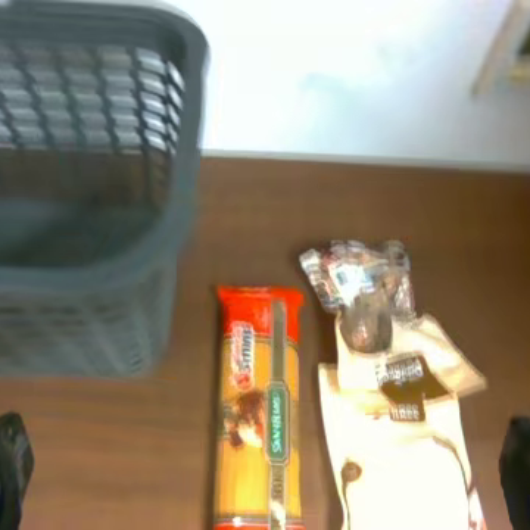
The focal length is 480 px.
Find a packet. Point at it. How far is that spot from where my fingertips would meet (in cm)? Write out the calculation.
Where the fingertips would meet: at (265, 439), depth ≈ 9.5 cm
Packet: at (259, 454), depth ≈ 46.2 cm
Forward = object depth - fingertip depth = 46.2 - 9.5 = 36.7 cm
Right of the fingertips ≈ -0.6 cm
Down from the fingertips ≈ 15.0 cm
Straight-line distance = √(forward² + right² + down²) = √(36.7² + (-0.6)² + 15.0²) = 39.7 cm
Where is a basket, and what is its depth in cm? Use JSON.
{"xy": [0, 117], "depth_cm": 50.6}
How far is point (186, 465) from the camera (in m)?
0.481
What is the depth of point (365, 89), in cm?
63.7
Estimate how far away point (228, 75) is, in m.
0.616
